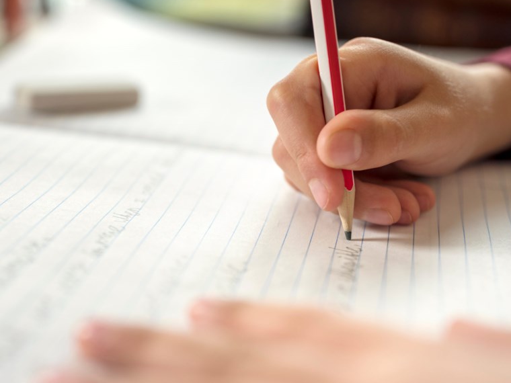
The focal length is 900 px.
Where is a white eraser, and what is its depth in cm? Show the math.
Position in the image: (76, 95)
Opposite edges: (15, 97), (138, 94)
Apparent size = sqrt((138 - 15)^2 + (97 - 94)^2) = 123 px
Real size ≈ 5.0 cm
Distance = focal length * real size / apparent size = 900 * 5.0 / 123 = 36.6 cm
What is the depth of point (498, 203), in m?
0.300
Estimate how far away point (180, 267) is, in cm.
24.8
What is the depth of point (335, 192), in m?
0.265
